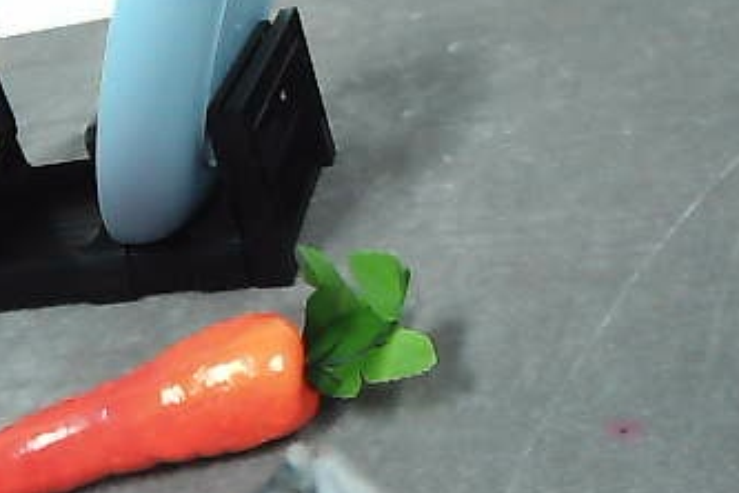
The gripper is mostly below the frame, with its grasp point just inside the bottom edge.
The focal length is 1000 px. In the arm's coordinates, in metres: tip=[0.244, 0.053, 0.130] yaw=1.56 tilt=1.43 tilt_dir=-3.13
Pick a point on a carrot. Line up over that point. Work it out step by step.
Carrot: at (132, 416)
Where the gripper would land: below the picture
Error right in the picture ≈ -0.078 m
Error up in the picture ≈ 0.155 m
Picture right, in the arm's axes = (cos(yaw), sin(yaw)) = (cos(1.56), sin(1.56)) = (0.011, 1.000)
Picture up, in the arm's axes = (-sin(yaw), cos(yaw)) = (-1.000, 0.011)
Move = error right × picture right + error up × picture up = -0.078 × (0.011, 1.000) + 0.155 × (-1.000, 0.011) = (-0.156, -0.076) m
New position = tip + move = (0.244, 0.053) + (-0.156, -0.076) = (0.088, -0.023) m
Distance to move = √((-0.156)² + (-0.076)²) = 0.174 m
Already lined up (within 0.02 m)? 0.174 ≥ 0.02, so no
